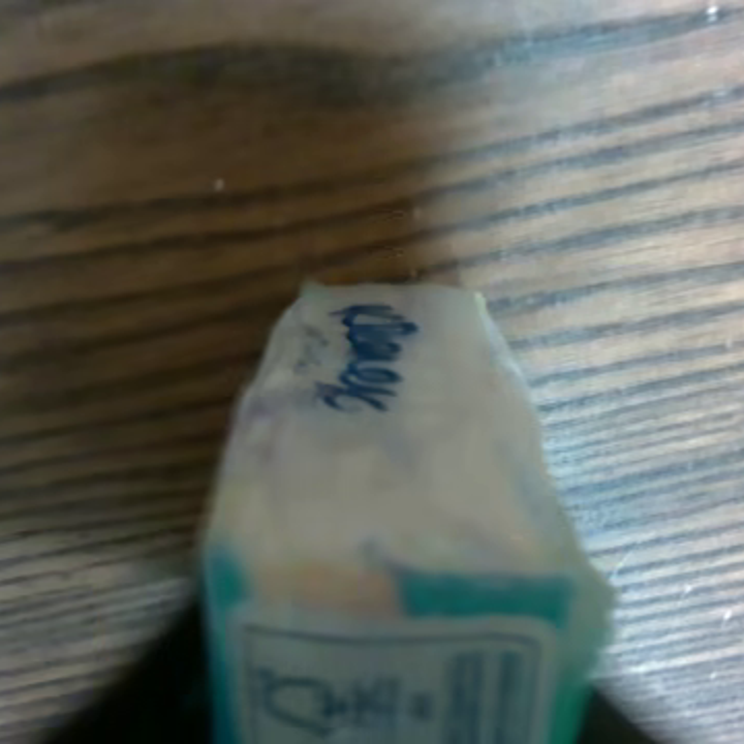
Find the offset of the teal packet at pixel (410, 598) from the fingertip point, expressed in the gripper frame. (Unit: centimeters) 0.5 cm to the right, then 3.3 cm up, then 3.1 cm back
